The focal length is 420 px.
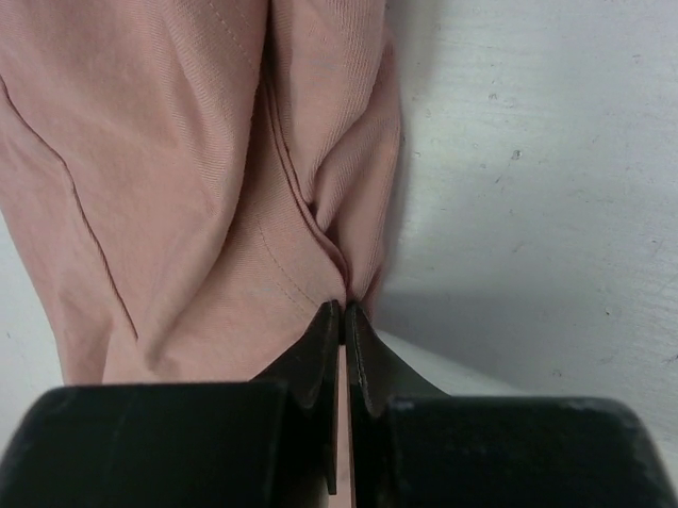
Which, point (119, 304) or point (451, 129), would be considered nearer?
point (451, 129)

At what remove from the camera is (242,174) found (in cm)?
12.9

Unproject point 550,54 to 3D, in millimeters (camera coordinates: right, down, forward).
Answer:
(49, -46, 95)

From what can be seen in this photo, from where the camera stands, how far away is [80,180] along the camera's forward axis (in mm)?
174

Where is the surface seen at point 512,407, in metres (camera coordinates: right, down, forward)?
(0.014, 0.012, 0.032)

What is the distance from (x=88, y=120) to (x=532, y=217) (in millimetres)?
161

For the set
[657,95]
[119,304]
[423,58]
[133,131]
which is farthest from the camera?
[119,304]

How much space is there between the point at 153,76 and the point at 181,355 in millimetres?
115

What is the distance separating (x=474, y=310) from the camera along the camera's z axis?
0.13 metres

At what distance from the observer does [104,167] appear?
0.17 m

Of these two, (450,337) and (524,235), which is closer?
(524,235)

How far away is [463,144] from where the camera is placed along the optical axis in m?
0.11

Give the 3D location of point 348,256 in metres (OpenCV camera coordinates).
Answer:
(0.003, 0.001, 0.134)

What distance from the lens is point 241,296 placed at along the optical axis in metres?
0.16

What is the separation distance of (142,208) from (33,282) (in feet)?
0.42

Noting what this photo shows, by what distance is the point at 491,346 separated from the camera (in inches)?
5.10

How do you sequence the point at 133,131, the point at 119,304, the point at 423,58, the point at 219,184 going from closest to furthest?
the point at 423,58
the point at 219,184
the point at 133,131
the point at 119,304

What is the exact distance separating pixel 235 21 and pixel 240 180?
0.142ft

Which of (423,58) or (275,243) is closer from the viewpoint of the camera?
(423,58)

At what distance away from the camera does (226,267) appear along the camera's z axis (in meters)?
0.16

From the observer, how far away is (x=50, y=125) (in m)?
0.17

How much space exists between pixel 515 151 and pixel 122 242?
0.514 ft

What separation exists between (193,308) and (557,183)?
0.14m
